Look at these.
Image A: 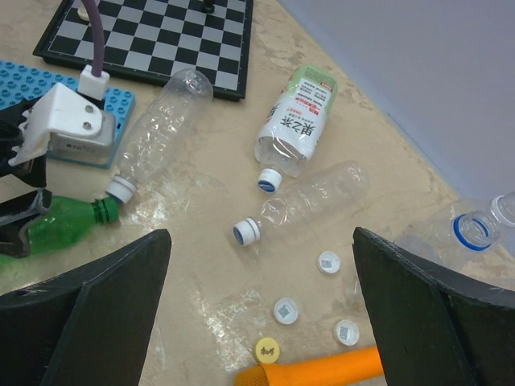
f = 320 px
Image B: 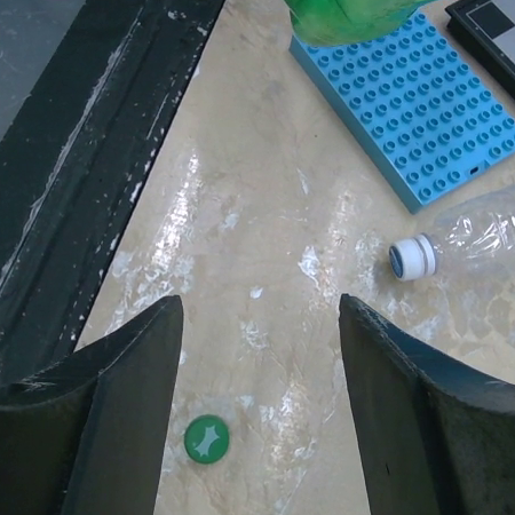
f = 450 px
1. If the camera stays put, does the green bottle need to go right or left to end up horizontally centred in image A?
right
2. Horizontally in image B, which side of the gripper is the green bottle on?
right
